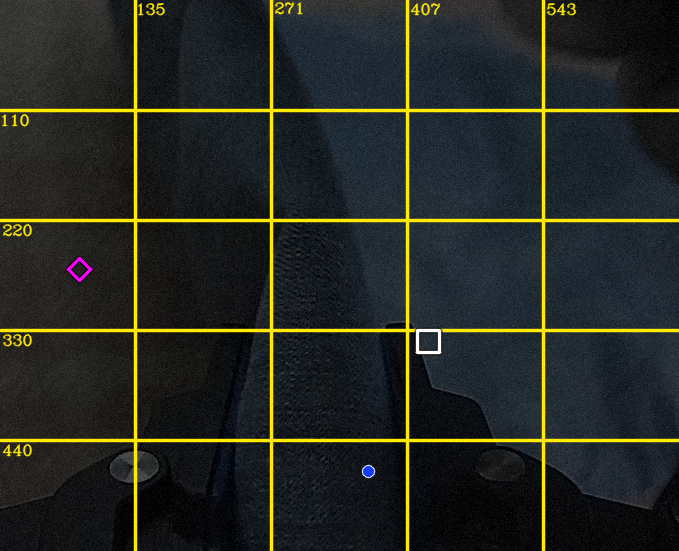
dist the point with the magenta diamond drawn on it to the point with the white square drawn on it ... 0.117 m.
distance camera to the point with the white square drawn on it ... 0.221 m.
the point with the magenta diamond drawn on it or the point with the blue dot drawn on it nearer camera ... The point with the blue dot drawn on it.
